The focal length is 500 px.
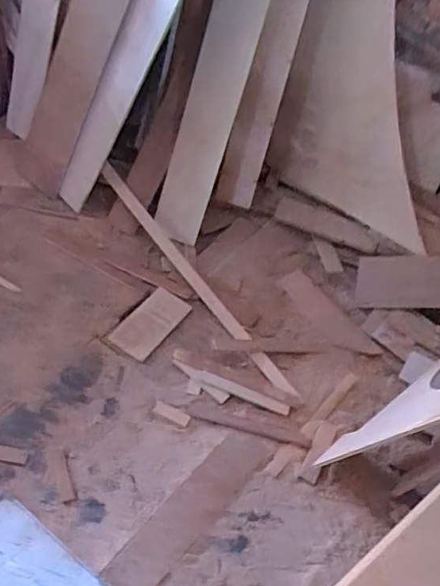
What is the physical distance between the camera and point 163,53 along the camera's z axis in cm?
184.9

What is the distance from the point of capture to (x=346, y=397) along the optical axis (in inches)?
67.31

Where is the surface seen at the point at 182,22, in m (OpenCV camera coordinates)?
(-0.130, -0.783, 1.812)

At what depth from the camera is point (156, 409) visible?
1540 millimetres

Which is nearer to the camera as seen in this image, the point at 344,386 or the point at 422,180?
the point at 344,386

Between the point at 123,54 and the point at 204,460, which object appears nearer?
the point at 204,460

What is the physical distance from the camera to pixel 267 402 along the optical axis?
160.4 centimetres

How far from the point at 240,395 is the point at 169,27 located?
1147mm

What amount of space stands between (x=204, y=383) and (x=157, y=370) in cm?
15.9

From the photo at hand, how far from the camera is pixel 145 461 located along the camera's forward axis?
1426 mm

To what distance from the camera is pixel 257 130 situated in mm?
2018

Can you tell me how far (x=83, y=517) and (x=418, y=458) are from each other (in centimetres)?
108.7

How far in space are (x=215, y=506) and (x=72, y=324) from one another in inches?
30.65

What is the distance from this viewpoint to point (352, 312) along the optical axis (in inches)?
76.21

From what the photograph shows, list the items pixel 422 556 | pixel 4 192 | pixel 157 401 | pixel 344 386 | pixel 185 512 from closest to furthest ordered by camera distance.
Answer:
pixel 422 556 → pixel 185 512 → pixel 157 401 → pixel 344 386 → pixel 4 192

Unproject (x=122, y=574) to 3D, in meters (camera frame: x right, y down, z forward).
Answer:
(-0.264, 0.771, 1.207)

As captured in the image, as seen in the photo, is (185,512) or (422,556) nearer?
(422,556)

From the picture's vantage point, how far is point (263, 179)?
2076 mm

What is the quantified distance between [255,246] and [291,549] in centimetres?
112.6

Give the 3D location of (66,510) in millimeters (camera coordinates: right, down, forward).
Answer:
(-434, 615, 1275)

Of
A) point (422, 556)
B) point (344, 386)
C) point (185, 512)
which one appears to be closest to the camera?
point (422, 556)

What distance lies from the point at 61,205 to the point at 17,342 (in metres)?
0.607

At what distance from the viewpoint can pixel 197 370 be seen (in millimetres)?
1618
